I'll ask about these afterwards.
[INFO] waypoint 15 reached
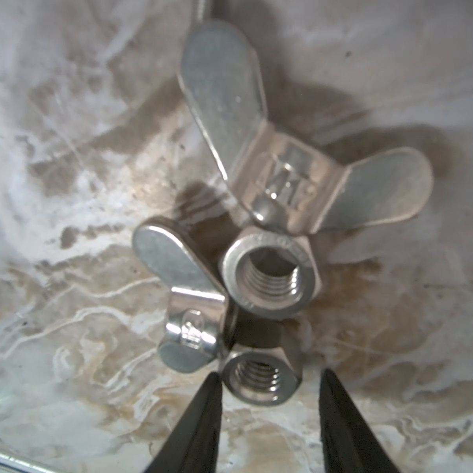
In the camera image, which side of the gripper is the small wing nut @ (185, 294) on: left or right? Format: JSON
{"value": "left"}

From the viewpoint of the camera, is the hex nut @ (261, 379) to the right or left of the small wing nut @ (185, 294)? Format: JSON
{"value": "right"}

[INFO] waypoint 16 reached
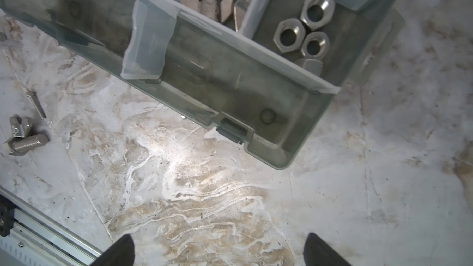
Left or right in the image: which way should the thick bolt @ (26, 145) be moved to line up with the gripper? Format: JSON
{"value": "right"}

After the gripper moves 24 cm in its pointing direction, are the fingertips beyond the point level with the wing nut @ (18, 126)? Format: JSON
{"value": true}

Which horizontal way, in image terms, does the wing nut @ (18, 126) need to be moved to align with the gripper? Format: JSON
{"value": "right"}

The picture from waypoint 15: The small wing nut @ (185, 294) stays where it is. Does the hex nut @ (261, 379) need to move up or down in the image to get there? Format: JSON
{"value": "up"}

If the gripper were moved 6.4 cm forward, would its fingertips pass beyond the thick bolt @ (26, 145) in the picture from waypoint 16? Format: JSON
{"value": false}

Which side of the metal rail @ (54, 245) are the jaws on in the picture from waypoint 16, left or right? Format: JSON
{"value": "right"}

